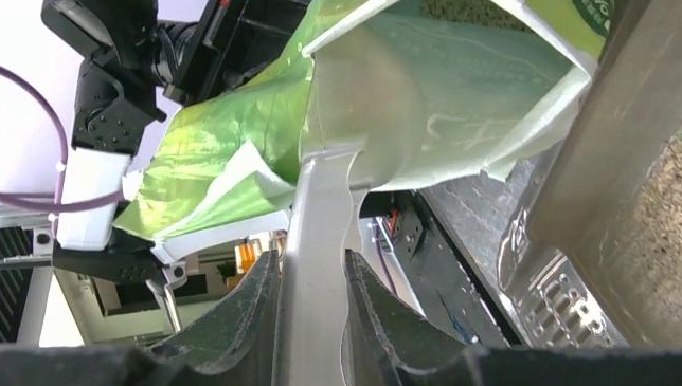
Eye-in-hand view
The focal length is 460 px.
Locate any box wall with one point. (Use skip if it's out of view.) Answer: column 633, row 89
